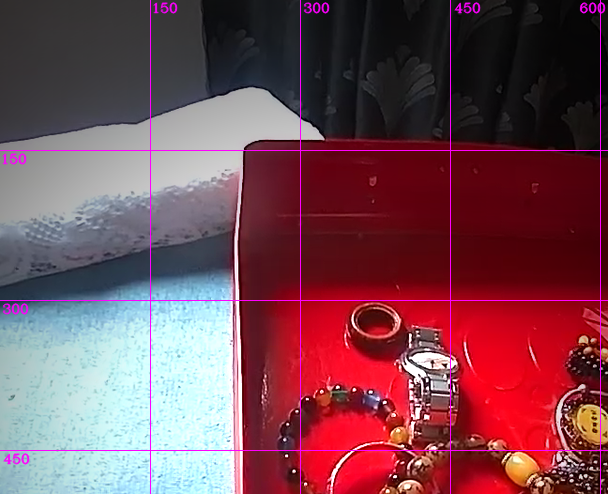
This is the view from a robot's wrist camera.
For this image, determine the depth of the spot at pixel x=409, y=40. 81 centimeters.
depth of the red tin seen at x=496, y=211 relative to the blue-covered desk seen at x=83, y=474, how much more 12 centimeters.
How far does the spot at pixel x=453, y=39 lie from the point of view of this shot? 78 centimeters.
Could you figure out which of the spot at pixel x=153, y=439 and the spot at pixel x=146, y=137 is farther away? The spot at pixel x=146, y=137.
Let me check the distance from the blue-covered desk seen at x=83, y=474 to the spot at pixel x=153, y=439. 4 centimeters.
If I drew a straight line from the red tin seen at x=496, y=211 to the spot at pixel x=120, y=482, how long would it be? 27 centimeters.
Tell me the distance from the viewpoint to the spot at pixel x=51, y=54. 93 centimeters.
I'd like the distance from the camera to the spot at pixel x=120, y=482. 22 centimeters.
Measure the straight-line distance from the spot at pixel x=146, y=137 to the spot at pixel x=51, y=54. 70 centimeters.
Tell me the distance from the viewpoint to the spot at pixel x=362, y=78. 82 centimeters.
